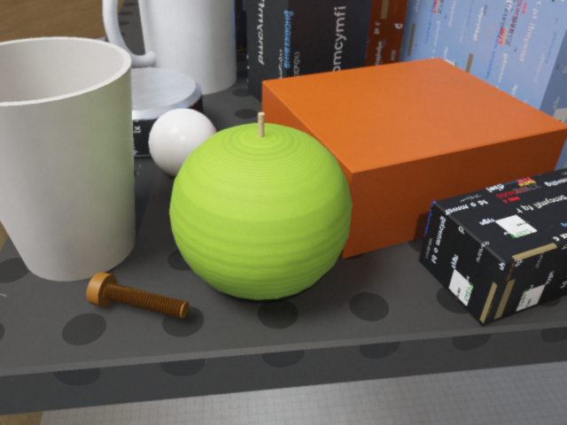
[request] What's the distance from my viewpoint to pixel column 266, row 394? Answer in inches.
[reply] Approximately 48.4 in.
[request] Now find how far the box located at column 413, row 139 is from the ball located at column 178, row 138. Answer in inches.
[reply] About 5.2 in apart.
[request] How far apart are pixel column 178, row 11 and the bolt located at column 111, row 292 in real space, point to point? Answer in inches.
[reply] Just about 9.9 in.
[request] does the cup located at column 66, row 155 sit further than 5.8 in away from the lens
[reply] yes
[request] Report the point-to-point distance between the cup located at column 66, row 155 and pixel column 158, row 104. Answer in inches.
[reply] roughly 5.4 in
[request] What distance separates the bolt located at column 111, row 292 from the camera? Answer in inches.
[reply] I'd say 9.1 in.
